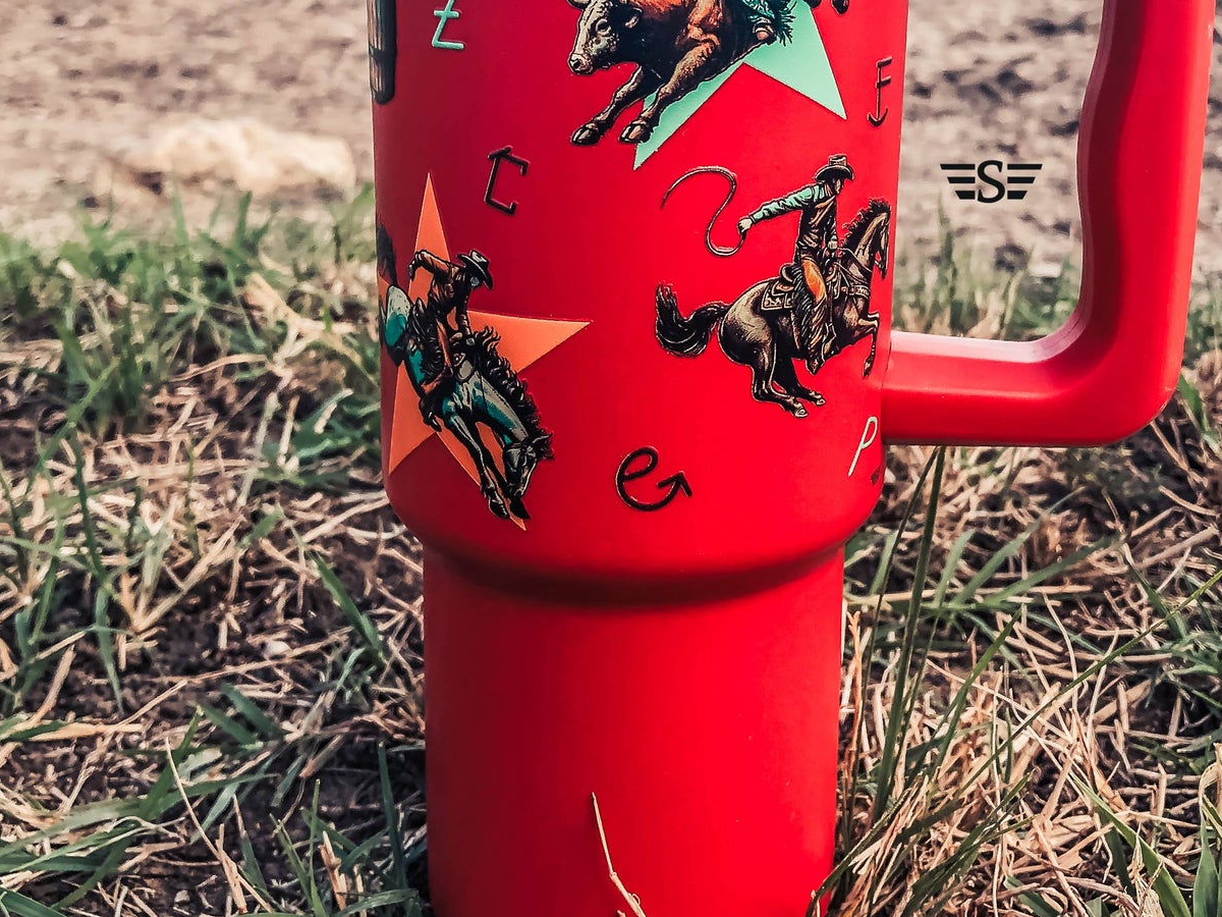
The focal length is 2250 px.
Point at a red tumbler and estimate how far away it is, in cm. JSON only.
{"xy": [693, 224], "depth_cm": 39.1}
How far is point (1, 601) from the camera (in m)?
0.534
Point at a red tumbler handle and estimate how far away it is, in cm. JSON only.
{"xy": [1114, 140], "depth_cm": 42.4}
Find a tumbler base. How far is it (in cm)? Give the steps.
Position in the image: (629, 764)
Edges: (429, 819), (833, 733)
Size in pixels = √((833 − 429)² + (819 − 733)²) = 413 px
Actual size ≈ 7.8 cm
Distance from the camera = focal length × actual size / size in pixels = 2250 × 7.8 / 413 = 42.5 cm
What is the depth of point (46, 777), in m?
0.491
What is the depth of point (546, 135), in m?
0.390
